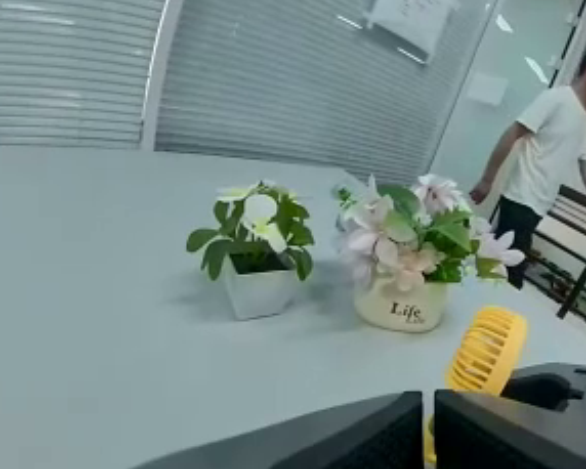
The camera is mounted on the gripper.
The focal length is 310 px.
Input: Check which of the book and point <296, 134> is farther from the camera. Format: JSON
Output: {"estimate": null}
Input: Locate the fan and estimate the distance from the camera (inches). Format: JSON
Output: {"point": [484, 349], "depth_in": 6.5}
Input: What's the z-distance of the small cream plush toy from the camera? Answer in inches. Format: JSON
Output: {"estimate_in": null}
